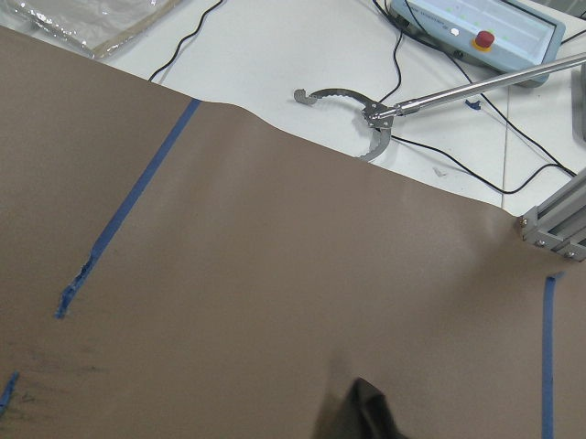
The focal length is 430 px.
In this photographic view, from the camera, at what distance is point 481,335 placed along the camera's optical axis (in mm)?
376

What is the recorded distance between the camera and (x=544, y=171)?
0.648 m

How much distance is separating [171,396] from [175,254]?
4.48 inches

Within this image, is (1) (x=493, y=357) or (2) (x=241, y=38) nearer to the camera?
(1) (x=493, y=357)

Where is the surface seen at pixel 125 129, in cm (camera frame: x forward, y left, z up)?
(42.2, 16.6, 9.2)

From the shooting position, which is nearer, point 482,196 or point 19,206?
point 19,206

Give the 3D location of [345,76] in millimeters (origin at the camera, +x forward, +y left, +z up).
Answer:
(676, -83, 231)

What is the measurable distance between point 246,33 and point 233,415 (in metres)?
0.583

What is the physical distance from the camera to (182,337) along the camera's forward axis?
0.331m

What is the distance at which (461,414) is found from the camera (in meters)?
0.338

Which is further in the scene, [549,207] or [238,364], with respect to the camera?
[549,207]

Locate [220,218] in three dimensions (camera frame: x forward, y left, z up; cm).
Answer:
(39.0, 6.7, 0.4)

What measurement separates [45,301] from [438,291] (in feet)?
1.082

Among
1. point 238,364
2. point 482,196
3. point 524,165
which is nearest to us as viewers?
point 238,364

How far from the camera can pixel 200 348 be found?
32.9cm

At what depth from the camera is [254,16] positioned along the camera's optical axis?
71.1cm

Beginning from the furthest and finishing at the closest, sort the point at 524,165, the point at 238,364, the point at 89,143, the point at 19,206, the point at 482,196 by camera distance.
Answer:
1. the point at 524,165
2. the point at 482,196
3. the point at 89,143
4. the point at 19,206
5. the point at 238,364

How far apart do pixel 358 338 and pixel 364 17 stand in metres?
0.623

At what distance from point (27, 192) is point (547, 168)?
0.684 m

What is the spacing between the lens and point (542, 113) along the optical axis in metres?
0.718

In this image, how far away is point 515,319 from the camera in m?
0.390

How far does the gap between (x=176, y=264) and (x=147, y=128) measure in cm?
15.4

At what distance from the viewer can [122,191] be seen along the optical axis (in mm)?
386
